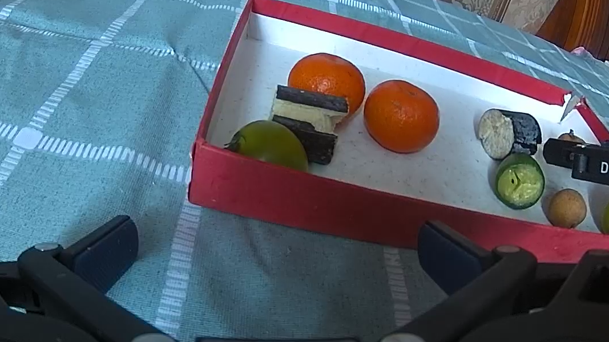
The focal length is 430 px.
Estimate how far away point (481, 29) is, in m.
0.56
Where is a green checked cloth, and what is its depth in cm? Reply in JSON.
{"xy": [21, 86], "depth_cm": 20.8}
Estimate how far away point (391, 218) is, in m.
0.17
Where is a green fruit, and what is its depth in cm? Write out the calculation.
Position in the image: (266, 141)
Endpoints: (236, 132), (304, 151)
Span in pixels = √((304 - 236)² + (151 - 132)²) = 71 px
Real span ≈ 3.0 cm
Distance from the camera = focal length × real span / span in pixels = 430 × 3.0 / 71 = 18.2 cm
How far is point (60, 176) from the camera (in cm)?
16.8
